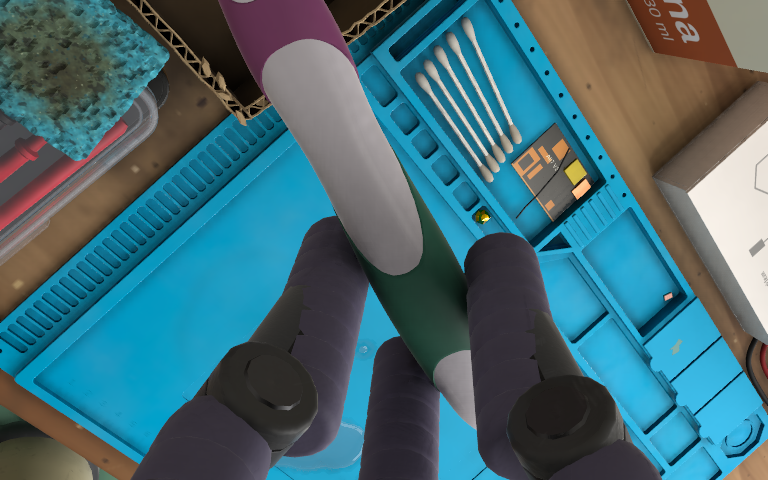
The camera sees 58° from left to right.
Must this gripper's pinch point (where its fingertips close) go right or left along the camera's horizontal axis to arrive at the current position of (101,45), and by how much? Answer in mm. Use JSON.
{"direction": "left", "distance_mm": 107}

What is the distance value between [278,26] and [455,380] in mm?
71

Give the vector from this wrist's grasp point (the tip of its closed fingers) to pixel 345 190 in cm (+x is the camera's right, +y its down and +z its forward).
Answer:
(-1.1, -2.4, -1.9)

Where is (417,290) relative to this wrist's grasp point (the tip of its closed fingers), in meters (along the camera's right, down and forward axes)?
(0.000, -0.008, -0.011)

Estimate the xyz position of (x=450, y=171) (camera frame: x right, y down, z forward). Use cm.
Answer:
(3.5, -3.6, 37.0)

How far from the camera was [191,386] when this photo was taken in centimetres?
36.8

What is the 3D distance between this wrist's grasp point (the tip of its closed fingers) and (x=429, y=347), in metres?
0.006

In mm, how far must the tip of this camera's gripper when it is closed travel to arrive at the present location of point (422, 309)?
10

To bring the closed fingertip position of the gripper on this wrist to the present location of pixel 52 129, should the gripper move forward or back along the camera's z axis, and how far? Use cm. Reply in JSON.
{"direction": "forward", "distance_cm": 12.7}

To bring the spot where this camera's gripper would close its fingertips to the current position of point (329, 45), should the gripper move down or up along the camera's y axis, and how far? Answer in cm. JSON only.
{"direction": "up", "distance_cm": 4.4}

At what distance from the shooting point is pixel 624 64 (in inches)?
15.09

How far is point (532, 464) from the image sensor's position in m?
0.084

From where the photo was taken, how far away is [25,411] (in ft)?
1.136

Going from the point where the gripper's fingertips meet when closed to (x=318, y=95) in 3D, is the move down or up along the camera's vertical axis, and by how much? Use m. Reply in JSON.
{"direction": "up", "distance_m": 0.037}

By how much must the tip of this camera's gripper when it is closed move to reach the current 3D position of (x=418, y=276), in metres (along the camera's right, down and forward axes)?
(0.000, -0.010, -0.012)

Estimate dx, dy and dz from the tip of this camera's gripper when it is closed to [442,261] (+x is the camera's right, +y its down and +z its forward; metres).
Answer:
(0.005, -0.012, -0.011)

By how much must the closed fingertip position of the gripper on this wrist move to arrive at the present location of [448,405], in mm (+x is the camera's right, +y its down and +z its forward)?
(34, 85, 297)

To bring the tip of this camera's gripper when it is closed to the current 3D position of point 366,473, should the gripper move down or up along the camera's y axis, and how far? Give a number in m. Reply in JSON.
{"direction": "down", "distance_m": 0.023}
